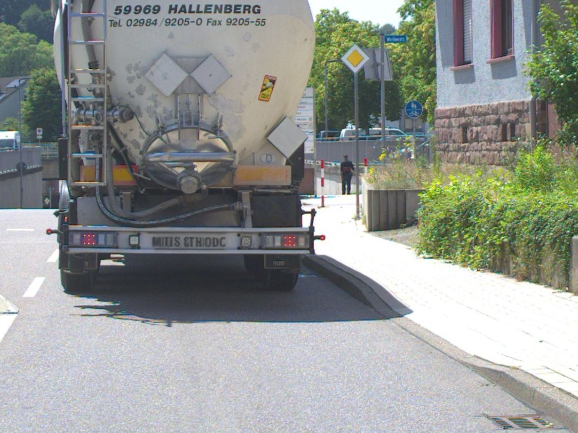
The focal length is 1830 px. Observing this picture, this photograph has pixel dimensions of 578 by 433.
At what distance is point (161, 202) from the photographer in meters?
17.4

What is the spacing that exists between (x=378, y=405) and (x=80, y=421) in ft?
6.23

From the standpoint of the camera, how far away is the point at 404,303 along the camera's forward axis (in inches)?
689

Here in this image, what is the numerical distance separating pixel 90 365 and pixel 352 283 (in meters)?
7.91

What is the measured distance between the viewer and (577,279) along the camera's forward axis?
17055mm

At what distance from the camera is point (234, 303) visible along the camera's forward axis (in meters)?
18.0

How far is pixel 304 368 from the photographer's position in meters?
12.6

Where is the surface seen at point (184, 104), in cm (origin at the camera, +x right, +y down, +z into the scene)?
(-96, -102, 1670)

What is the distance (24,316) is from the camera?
53.8ft

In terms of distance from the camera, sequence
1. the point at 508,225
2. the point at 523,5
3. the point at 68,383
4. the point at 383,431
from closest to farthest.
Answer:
the point at 383,431
the point at 68,383
the point at 508,225
the point at 523,5

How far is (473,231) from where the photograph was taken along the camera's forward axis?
21.4 m

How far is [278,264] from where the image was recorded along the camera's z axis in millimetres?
19408

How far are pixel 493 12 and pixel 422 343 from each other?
20.6 m

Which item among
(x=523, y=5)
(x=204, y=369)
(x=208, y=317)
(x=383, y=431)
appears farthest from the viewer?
(x=523, y=5)

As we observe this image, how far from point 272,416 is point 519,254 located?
9340mm

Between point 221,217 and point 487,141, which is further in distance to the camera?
point 487,141

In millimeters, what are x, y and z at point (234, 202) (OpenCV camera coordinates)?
(-520, -131, 17476)

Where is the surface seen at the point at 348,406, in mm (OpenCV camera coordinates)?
(350, 1109, 10771)

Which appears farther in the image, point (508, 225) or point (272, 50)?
point (508, 225)

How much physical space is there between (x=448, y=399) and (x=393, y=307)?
20.7ft

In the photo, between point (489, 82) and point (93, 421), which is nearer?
point (93, 421)

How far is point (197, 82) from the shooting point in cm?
1665

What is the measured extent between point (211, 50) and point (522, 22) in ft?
55.9
